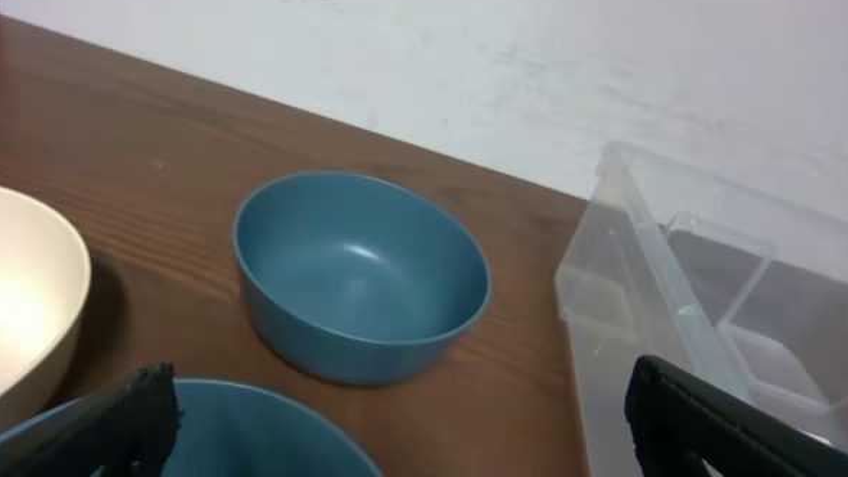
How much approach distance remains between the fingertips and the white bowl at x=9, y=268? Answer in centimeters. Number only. 14.8
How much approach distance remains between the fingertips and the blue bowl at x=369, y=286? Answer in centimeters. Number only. 23.3
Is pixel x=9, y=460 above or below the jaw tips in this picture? below
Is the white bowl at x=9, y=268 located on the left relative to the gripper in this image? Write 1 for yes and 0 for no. 1
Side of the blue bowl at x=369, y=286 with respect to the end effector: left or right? left
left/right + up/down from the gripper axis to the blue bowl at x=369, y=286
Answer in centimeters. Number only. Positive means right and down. (-1.8, 13.6)
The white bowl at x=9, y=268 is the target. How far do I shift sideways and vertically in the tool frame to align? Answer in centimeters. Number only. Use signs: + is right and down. (-21.3, 6.7)
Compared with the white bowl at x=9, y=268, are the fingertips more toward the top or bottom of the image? bottom
